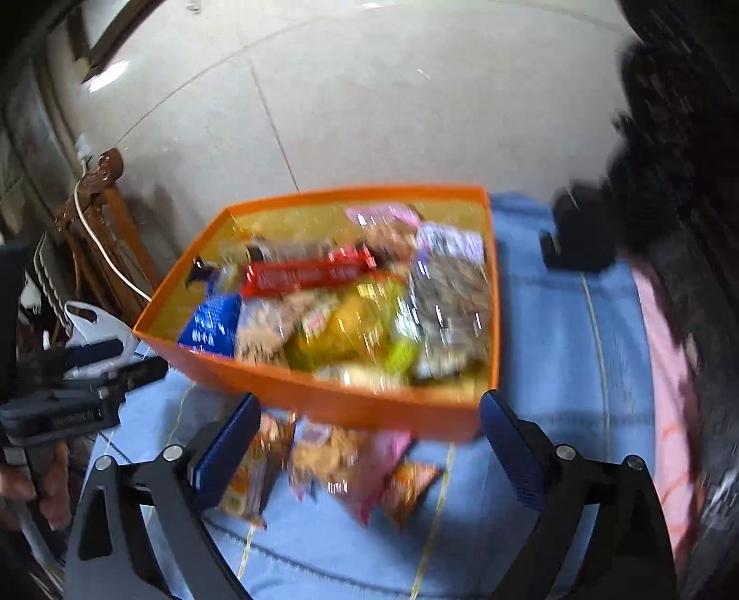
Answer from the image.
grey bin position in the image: no grey bin in this image
light blue cloth visible: yes
orange box visible: yes
